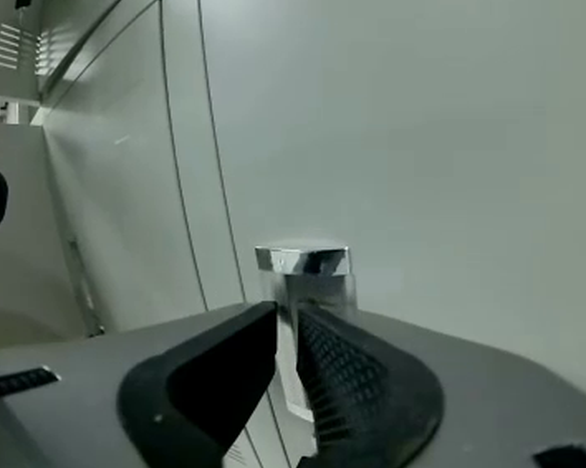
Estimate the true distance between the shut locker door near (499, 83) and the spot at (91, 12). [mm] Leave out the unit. 283
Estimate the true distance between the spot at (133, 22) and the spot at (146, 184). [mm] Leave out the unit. 109
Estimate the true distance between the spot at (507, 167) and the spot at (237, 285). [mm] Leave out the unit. 124
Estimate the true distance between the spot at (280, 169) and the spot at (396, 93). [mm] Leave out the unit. 52
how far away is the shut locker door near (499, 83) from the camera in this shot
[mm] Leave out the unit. 56
